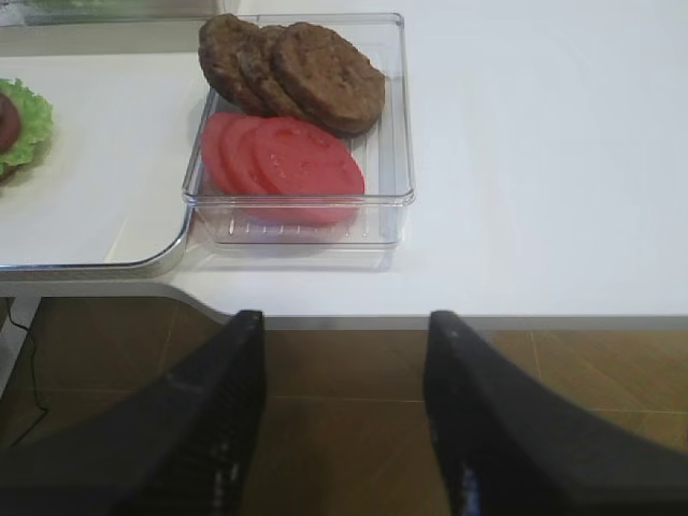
[request] Is pixel (147, 81) less than 200 mm away from where the picture was taken?
[reply] Nope
[request] Estimate the true distance between pixel (611, 438) and pixel (428, 280). Give it in mm.
[reply] Around 251 mm
[request] If I'm looking through this camera, how far away is pixel (410, 380) in mm?
[reply] Around 1206 mm
[request] How far apart are pixel (339, 453) and pixel (385, 94) in real space, point to point in mm?
[reply] Around 904 mm
[request] Pixel (611, 438) or pixel (385, 94), which one's closer?
[reply] Pixel (611, 438)
[request] For pixel (339, 453) and pixel (428, 280), whose distance to the camera is larger?
[reply] Pixel (339, 453)
